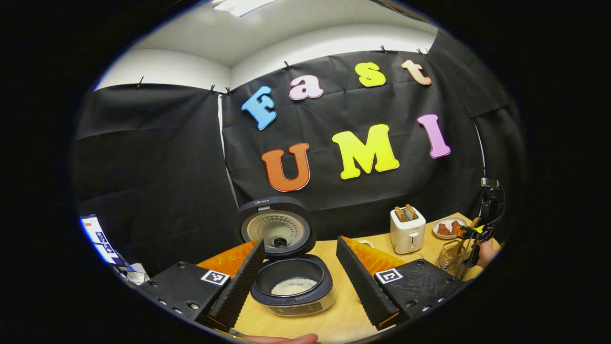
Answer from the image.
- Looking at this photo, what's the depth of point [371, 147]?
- ~75.0 centimetres.
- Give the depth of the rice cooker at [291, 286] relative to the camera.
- ~32.9 centimetres.
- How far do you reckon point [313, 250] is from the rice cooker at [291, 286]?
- ~31.1 centimetres.
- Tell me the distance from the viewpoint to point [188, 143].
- ~73.4 centimetres.
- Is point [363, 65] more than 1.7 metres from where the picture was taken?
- Nope.
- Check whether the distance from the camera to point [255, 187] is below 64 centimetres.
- Nope.
